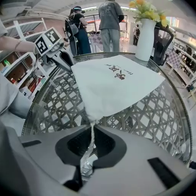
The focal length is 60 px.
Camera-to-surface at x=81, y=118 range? By my estimate, the surface at x=81, y=118 is 0.142 meters from the camera.
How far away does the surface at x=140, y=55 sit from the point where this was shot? The range from the camera to the surface at x=140, y=55 is 0.250 meters.
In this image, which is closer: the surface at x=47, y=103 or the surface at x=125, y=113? Of the surface at x=47, y=103 and the surface at x=125, y=113, the shallower in depth is the surface at x=125, y=113.
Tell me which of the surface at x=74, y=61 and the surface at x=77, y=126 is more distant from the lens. Depth comparison of the surface at x=74, y=61 and the surface at x=77, y=126: the farther is the surface at x=74, y=61.
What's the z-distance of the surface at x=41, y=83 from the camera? The estimated depth of the surface at x=41, y=83 from the camera is 1.018 meters.
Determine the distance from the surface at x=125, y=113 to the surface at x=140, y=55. The estimated distance from the surface at x=140, y=55 to the surface at x=125, y=113 is 0.355 meters.
